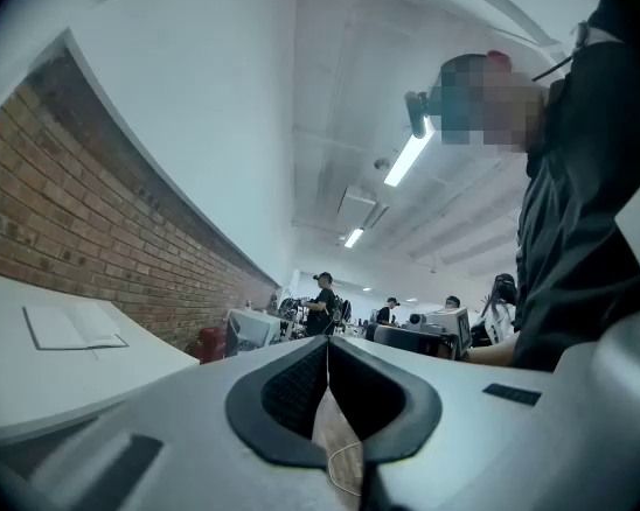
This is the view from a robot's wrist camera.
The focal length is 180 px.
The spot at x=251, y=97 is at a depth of 0.99 m.
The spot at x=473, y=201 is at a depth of 2.49 m.
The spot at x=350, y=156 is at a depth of 2.42 m.
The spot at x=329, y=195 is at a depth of 3.45 m.
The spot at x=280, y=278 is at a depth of 4.50 m.
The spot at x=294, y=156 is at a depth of 2.64 m.
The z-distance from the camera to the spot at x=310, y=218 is 4.48 m.
